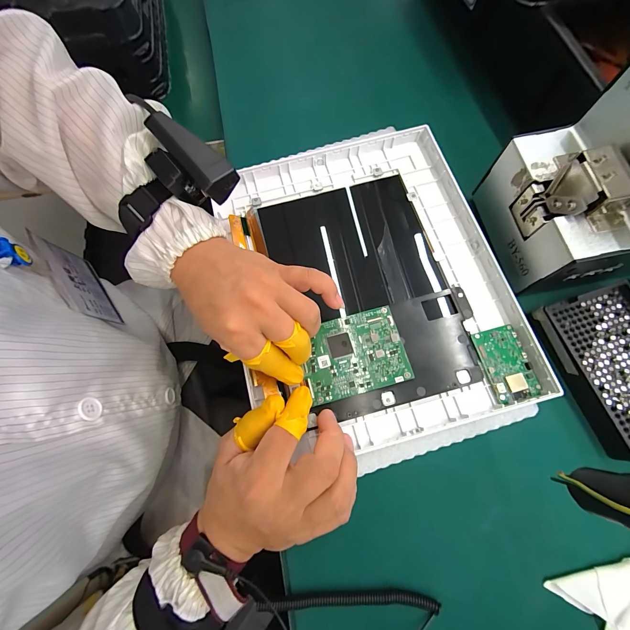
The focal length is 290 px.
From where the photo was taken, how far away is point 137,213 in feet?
0.729

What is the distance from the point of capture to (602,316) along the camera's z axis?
10.65 inches

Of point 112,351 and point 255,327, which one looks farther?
point 112,351

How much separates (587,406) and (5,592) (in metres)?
0.439

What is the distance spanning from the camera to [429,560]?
232mm

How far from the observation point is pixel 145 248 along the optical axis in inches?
8.68

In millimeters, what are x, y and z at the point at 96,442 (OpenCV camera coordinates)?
(-183, 107, 242)

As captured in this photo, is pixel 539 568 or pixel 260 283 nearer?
pixel 260 283

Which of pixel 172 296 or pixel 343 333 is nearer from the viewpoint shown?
pixel 343 333

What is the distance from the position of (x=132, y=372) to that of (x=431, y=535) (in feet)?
1.016

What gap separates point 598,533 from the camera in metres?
0.229

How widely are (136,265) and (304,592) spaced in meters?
0.291

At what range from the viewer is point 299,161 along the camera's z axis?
0.327 meters

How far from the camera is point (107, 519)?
9.88 inches

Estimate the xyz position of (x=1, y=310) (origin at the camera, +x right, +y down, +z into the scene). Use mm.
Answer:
(-221, -3, 204)

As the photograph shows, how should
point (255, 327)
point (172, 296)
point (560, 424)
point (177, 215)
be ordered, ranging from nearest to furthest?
point (255, 327), point (177, 215), point (560, 424), point (172, 296)

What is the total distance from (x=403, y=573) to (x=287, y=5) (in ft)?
2.520

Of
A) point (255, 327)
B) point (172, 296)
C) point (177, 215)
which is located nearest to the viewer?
point (255, 327)

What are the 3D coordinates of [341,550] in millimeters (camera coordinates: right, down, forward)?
(22, 196, 241)

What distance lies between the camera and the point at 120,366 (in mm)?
278

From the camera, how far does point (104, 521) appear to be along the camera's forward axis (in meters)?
0.248

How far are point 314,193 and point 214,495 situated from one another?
0.300 metres

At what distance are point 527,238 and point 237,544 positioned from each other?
13.64 inches
